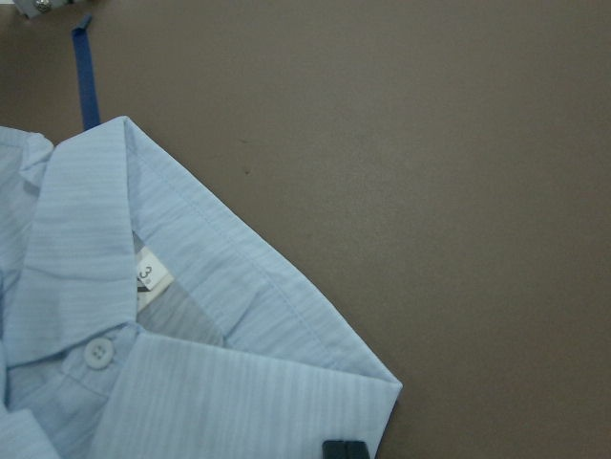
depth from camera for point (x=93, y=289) 19.9cm
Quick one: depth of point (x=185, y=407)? 16.8cm
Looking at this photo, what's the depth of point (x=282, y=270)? 19.5cm
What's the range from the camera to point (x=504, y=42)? 26.4cm
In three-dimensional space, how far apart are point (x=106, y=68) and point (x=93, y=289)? 15.5cm
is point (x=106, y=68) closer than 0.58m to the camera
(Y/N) Y
